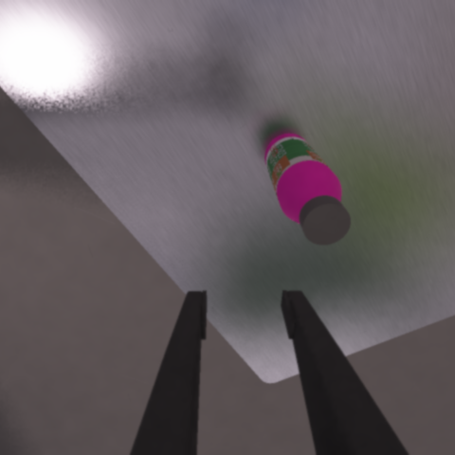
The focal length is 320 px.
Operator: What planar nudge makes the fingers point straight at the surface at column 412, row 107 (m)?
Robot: 0.180 metres right / 0.026 metres up
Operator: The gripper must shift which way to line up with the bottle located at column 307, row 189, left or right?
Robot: Right
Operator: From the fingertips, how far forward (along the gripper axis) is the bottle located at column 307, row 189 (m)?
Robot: 0.115 metres
